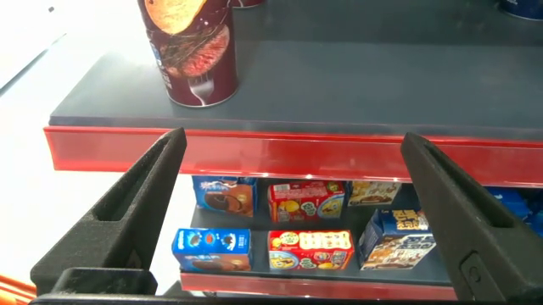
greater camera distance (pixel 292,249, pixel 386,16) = pixel 292,249
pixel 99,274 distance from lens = 6.2 cm
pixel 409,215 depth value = 47.9 cm
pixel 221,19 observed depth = 20.5 cm
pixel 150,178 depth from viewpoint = 9.3 cm
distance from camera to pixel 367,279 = 54.4 cm
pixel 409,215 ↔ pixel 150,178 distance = 48.6 cm
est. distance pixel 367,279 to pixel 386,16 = 46.7 cm
